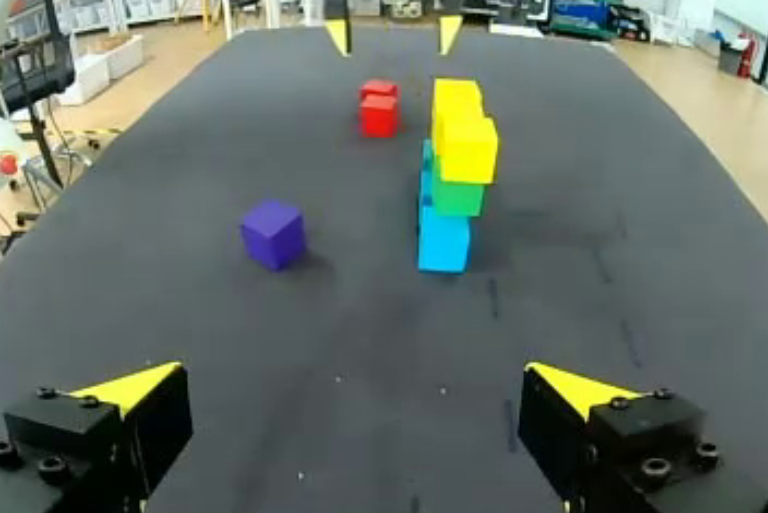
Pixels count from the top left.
To fit around the small purple cube at pixel column 273, row 225, the fingers should spread 40 millimetres.
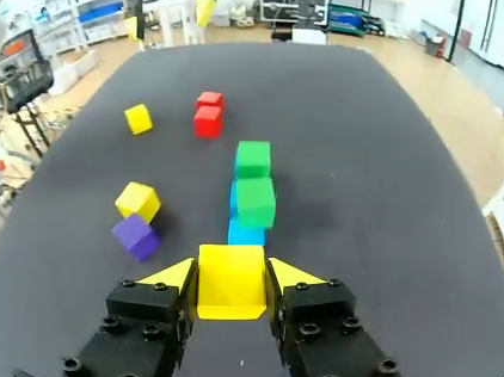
To fit around the green cube at pixel column 254, row 193, the fingers should spread 29 millimetres.
